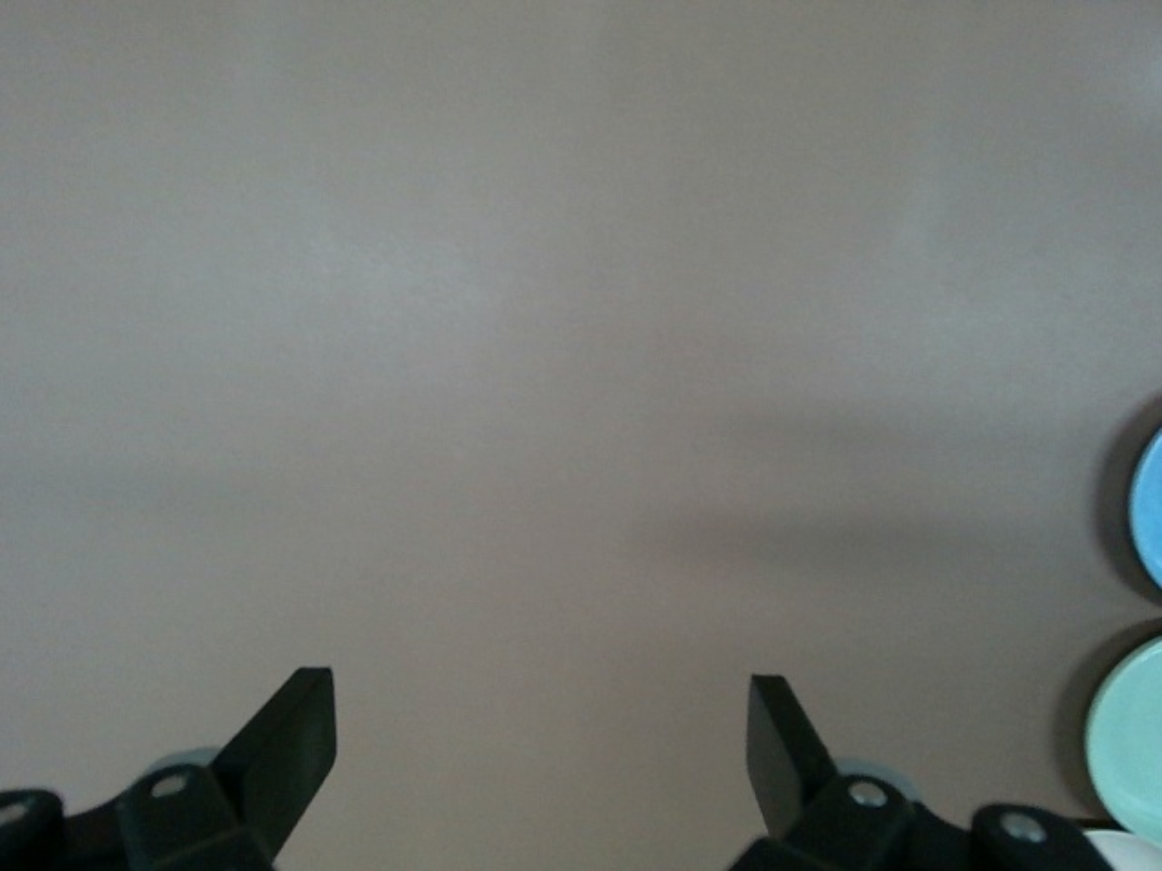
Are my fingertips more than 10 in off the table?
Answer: yes
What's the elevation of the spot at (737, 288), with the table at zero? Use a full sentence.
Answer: The spot at (737, 288) is 0 in above the table.
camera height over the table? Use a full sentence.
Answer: The lens's height over the table is 22 in.
